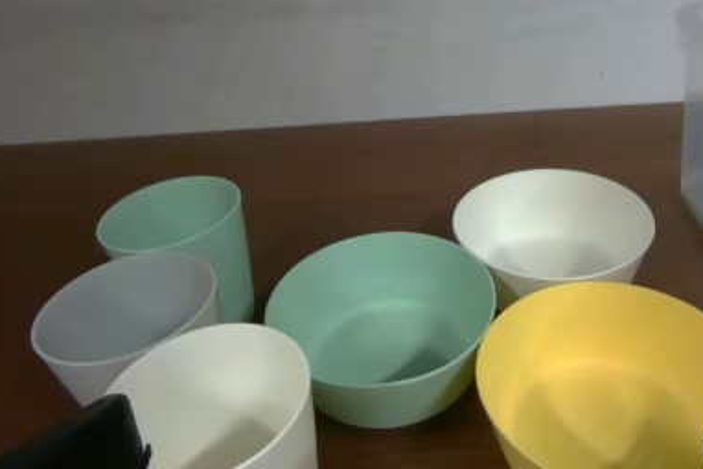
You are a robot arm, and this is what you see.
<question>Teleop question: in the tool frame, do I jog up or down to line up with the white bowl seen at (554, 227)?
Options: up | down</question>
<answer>down</answer>
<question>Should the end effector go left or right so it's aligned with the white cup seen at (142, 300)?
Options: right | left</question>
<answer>left</answer>
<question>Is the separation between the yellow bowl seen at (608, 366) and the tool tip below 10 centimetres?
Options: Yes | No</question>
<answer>No</answer>
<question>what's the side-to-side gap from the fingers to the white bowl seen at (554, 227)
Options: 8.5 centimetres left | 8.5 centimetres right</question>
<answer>8.5 centimetres right</answer>
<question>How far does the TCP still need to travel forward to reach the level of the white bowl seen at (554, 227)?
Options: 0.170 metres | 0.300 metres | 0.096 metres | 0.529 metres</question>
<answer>0.300 metres</answer>
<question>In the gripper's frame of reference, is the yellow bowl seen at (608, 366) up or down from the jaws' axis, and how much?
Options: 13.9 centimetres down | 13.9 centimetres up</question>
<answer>13.9 centimetres down</answer>
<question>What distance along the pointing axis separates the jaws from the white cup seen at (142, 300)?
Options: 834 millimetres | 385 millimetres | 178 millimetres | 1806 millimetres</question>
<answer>178 millimetres</answer>
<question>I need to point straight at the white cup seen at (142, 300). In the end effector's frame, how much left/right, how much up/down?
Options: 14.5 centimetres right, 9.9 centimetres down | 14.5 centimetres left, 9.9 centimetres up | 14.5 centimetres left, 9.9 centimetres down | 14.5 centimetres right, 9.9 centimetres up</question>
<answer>14.5 centimetres left, 9.9 centimetres down</answer>
